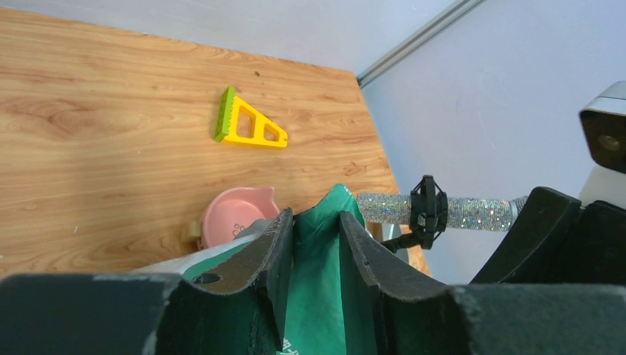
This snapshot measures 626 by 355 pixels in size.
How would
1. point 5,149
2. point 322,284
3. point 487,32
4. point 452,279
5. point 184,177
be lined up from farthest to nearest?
1. point 452,279
2. point 487,32
3. point 184,177
4. point 5,149
5. point 322,284

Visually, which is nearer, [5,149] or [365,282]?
[365,282]

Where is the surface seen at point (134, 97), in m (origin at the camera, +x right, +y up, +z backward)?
(-0.269, 0.120, -0.462)

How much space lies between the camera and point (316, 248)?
0.143 metres

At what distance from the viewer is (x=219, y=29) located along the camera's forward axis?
557mm

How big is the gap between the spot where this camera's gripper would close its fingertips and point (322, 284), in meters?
0.031

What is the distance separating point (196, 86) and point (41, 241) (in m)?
0.313

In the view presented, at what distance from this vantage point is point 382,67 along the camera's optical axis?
874mm

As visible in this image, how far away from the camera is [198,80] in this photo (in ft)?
1.791

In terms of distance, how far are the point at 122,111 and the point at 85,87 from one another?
51 millimetres

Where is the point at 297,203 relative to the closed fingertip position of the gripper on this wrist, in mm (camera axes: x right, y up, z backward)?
(-37, -25, -447)

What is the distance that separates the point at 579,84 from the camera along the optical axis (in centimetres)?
60.5

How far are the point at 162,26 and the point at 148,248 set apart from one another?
35.0 centimetres

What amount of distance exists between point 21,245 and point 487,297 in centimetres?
44.8

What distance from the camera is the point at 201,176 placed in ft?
1.603

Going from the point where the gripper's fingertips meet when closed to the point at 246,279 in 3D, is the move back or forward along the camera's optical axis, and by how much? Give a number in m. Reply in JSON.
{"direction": "back", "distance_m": 0.075}

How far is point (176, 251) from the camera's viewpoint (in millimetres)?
429

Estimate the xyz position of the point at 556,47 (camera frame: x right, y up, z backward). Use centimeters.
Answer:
(47.0, 26.2, -62.3)

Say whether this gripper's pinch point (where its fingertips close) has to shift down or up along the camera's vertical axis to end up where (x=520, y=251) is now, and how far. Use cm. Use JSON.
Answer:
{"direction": "down", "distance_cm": 2.0}

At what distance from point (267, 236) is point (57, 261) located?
1.194ft

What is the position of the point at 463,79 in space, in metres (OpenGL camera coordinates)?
(0.342, 0.238, -0.750)

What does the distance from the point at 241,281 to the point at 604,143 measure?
0.613 feet

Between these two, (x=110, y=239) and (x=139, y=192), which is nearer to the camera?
(x=110, y=239)

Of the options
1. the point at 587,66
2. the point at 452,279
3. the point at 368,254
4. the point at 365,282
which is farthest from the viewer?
the point at 452,279

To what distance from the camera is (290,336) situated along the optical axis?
0.149 metres

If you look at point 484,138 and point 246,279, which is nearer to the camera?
point 246,279

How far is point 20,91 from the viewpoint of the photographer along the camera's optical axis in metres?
0.375
